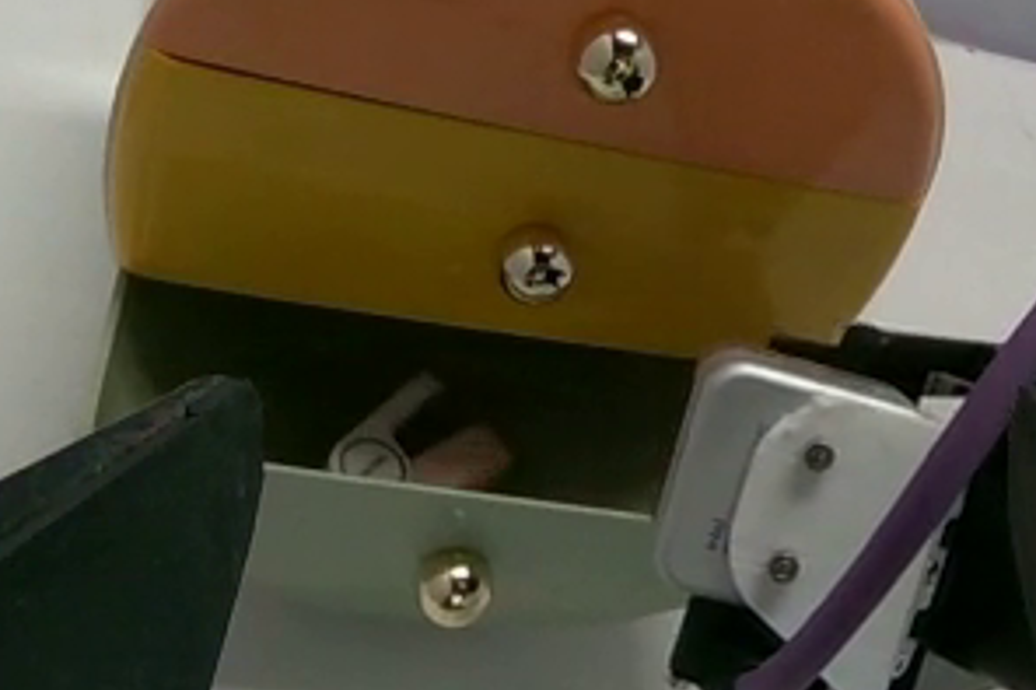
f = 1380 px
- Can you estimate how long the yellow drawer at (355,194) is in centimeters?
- About 21.7 centimetres, I think.
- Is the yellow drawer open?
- No, it's closed.
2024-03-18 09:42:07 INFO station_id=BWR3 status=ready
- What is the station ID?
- It's BWR3.
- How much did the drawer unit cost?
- Can't tell from the photo.
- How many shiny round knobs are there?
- There are three shiny round knobs.
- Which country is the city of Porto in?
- Portugal.
